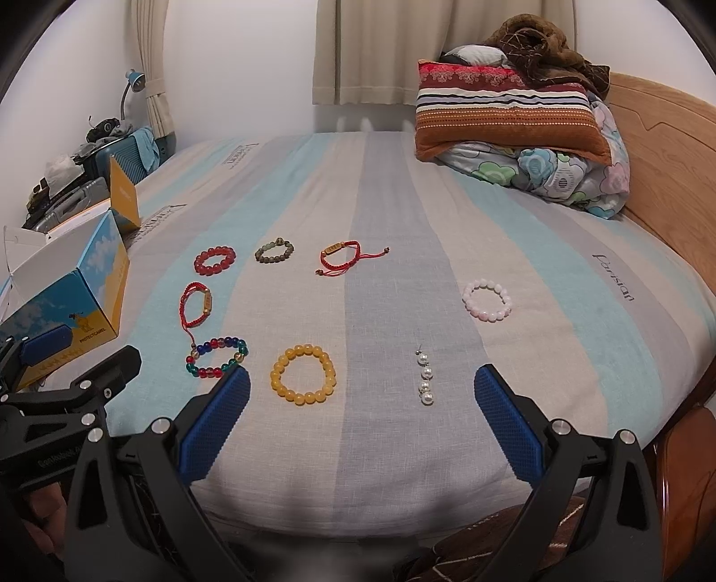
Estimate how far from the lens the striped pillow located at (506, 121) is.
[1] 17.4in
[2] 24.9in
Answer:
[2]
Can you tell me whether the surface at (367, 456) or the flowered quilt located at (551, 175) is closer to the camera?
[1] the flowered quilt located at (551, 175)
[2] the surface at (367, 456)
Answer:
[2]
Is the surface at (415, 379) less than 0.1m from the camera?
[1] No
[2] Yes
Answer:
[1]
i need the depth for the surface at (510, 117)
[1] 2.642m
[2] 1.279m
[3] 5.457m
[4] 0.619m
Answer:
[4]
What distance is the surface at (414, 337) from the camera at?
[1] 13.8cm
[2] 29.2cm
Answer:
[2]
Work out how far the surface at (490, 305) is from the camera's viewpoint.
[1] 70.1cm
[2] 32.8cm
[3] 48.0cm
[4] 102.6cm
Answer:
[2]
